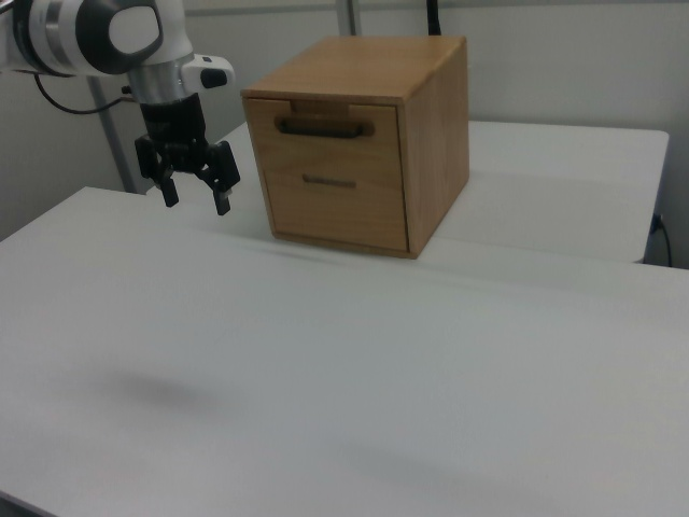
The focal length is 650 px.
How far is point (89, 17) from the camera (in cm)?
67.3
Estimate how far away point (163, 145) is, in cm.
88.0
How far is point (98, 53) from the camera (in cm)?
68.8
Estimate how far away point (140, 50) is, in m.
0.72
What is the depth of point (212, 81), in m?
0.82
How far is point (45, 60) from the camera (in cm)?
71.9
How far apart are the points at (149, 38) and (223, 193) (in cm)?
23.0
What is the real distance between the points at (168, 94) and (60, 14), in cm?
15.4
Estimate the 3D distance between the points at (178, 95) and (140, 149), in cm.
13.2
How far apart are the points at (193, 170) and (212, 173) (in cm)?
2.9
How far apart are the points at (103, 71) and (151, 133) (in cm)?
14.0
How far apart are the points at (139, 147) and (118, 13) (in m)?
0.24
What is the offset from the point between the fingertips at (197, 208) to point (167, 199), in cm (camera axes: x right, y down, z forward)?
-4.4, -1.3, 0.4
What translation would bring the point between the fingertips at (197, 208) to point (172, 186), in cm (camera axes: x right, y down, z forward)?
-3.8, -3.2, 1.0
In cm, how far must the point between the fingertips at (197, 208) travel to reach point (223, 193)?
6.6
